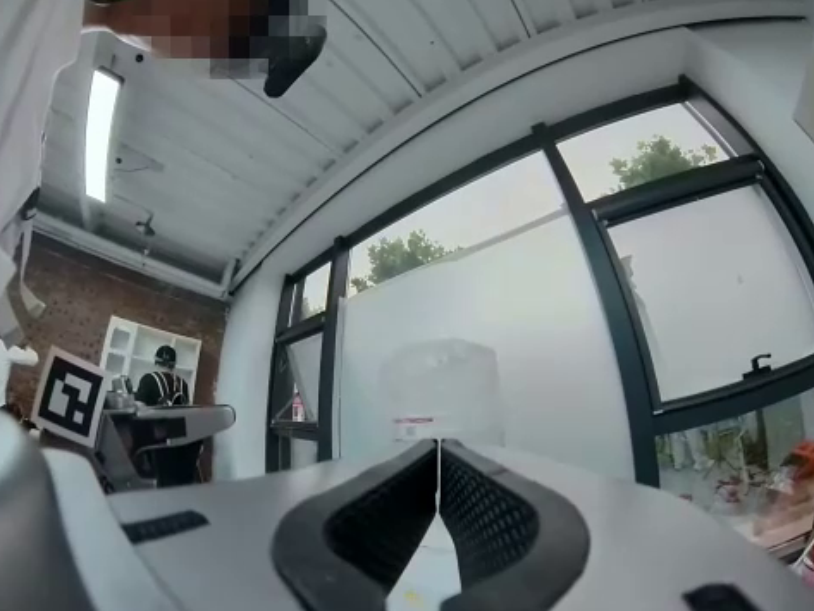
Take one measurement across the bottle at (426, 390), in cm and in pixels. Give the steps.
Actual size ≈ 26.6 cm
Edges: (377, 390), (499, 390)
Apparent size = 499 - 377 = 122 px
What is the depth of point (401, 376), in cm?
52.1
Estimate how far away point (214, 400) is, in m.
2.290
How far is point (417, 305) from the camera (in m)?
1.444
